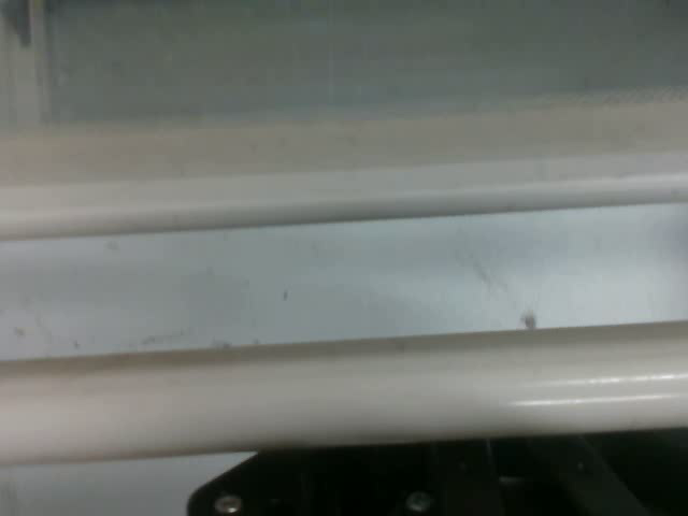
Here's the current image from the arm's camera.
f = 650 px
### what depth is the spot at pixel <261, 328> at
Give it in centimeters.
29.1

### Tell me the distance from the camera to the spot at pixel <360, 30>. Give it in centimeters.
34.3

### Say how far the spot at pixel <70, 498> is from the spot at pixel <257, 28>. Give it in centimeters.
24.1

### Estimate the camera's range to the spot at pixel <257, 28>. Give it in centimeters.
34.5

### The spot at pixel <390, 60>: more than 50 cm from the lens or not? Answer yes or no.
no

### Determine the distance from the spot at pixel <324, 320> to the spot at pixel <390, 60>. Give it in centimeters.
14.1

